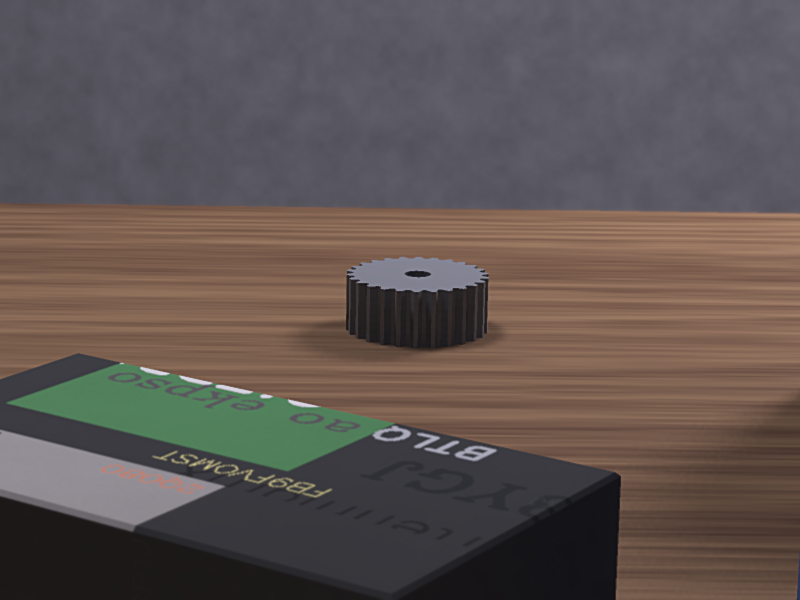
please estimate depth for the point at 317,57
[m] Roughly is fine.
3.65
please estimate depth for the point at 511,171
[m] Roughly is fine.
3.61
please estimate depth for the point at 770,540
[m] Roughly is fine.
0.58
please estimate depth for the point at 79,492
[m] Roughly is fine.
0.38
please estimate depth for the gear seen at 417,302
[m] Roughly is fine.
0.74
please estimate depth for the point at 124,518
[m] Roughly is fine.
0.37
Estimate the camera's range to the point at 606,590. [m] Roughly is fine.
0.40
